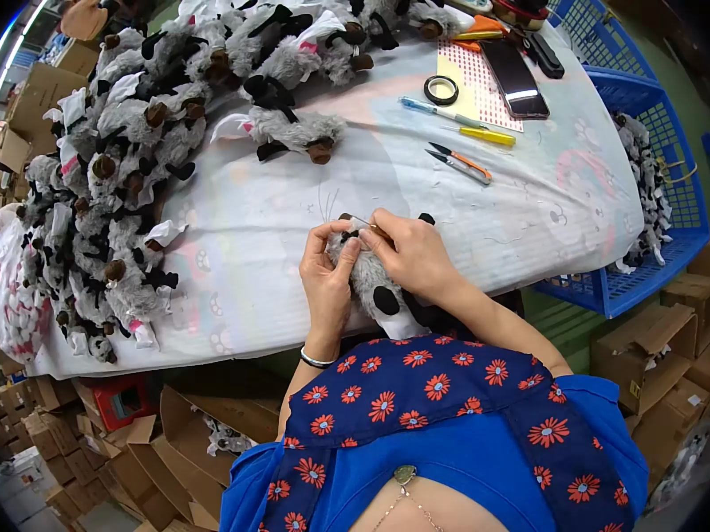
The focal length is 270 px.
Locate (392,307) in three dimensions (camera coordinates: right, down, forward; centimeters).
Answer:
(3.8, 4.2, 27.3)

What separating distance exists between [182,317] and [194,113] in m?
0.369

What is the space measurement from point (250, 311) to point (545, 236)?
1.536ft

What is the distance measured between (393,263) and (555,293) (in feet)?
2.997

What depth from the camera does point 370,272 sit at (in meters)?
0.323

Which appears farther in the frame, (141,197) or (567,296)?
(567,296)

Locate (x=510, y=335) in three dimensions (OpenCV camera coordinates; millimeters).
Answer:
(178, 77, 267)

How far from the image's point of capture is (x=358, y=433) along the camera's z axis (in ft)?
0.624

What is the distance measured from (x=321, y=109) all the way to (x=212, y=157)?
21.1 cm

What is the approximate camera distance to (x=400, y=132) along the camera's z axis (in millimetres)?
363

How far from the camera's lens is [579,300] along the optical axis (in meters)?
0.682

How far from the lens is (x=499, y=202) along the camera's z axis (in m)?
0.341

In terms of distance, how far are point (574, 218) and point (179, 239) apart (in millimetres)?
681

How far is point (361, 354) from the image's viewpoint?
0.918 ft

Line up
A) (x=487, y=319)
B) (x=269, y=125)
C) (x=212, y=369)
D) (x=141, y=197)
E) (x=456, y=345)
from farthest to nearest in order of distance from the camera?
(x=212, y=369) → (x=141, y=197) → (x=269, y=125) → (x=487, y=319) → (x=456, y=345)

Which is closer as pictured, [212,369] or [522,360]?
[522,360]

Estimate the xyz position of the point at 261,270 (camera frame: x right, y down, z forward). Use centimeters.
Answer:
(-14.3, 0.7, 40.2)

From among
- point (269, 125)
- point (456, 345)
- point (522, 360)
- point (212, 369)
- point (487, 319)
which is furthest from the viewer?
point (212, 369)

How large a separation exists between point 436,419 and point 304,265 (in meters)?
0.222

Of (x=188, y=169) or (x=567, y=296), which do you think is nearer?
(x=188, y=169)

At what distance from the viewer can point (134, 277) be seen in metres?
0.359

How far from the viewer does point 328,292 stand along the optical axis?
1.021ft

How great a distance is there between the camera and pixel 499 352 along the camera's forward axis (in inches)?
8.68
